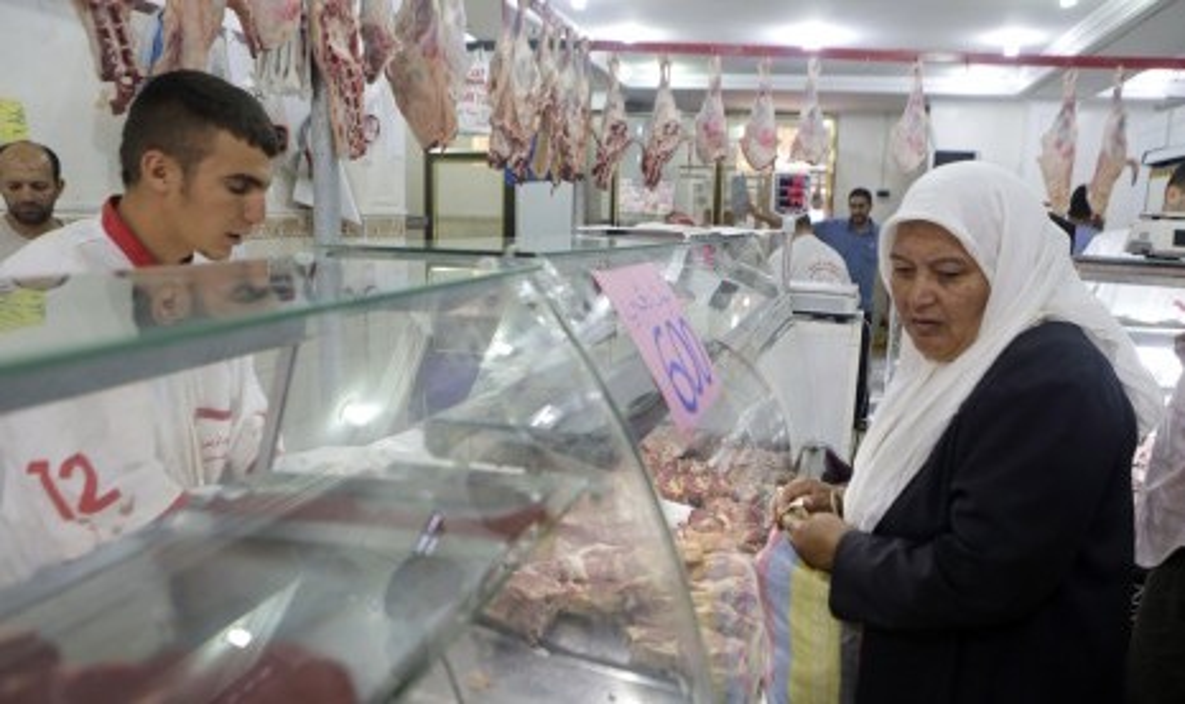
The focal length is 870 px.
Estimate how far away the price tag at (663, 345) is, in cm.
182.0
